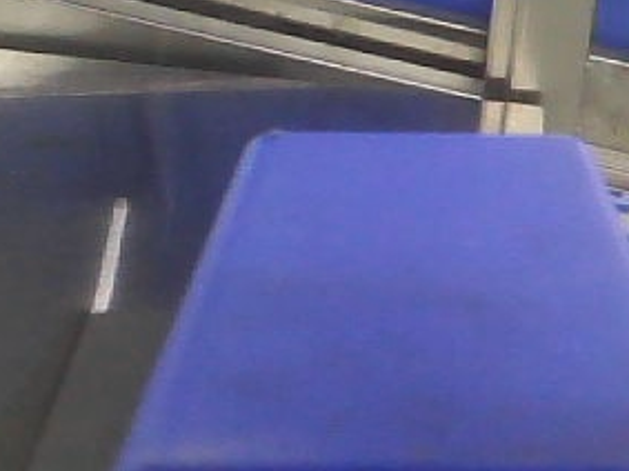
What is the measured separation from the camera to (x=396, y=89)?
0.714 metres

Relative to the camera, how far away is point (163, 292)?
517 mm

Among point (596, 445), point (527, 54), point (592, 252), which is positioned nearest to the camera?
point (596, 445)

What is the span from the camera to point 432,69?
2.384 feet

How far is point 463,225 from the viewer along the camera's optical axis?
100 mm

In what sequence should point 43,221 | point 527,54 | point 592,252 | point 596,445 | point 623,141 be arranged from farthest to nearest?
point 623,141 > point 527,54 > point 43,221 > point 592,252 > point 596,445

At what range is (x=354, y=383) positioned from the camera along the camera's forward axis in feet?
0.263

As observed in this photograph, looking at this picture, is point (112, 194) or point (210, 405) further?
point (112, 194)

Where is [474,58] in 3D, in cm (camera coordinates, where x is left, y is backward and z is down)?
(-10.8, -72.9, -11.9)

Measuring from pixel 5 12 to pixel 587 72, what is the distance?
0.393 meters

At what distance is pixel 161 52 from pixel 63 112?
0.099 meters

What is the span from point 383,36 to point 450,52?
0.047 m

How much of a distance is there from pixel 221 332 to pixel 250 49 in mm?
662

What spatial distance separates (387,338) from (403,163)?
1.20 inches

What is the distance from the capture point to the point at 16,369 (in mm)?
470

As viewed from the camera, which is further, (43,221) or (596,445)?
(43,221)

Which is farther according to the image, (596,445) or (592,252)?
(592,252)

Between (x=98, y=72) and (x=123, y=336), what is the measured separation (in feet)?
2.078

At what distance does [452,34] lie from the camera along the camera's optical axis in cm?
72.8

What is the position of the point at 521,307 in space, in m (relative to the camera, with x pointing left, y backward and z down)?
(-0.016, -0.087, 0.006)

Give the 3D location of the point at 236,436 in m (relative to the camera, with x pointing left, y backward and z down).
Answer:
(0.005, -0.076, 0.013)

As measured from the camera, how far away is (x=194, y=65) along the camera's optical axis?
0.739 m

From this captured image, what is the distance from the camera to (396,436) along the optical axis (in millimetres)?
75
